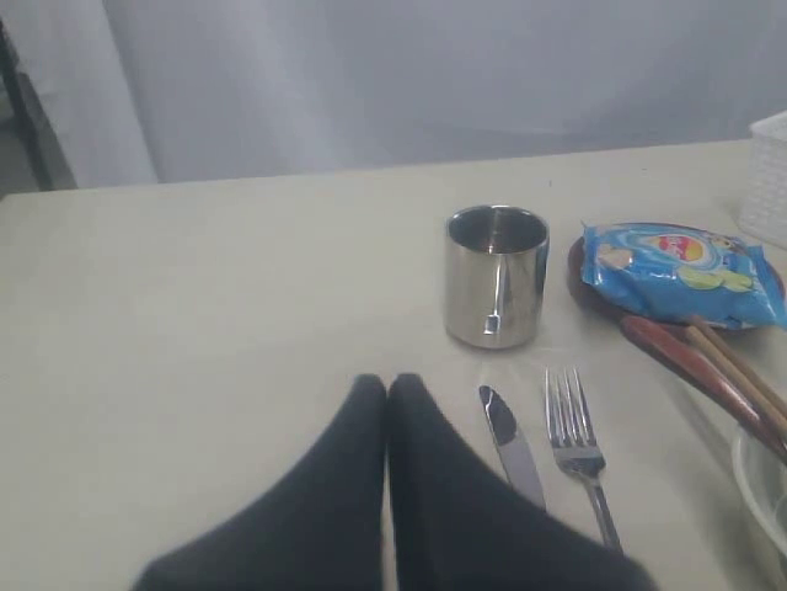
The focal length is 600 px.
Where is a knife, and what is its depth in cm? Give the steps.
Pixel: (512, 442)
Opposite edges: (497, 453), (526, 442)
Size in the image = √((526 - 497)² + (453 - 442)²) = 31 px
Real size ≈ 1.8 cm
Distance = focal length × real size / size in the image = 600 × 1.8 / 31 = 34.8 cm
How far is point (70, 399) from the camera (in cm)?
39.8
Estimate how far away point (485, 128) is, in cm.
81.6
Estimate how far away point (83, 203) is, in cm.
65.7
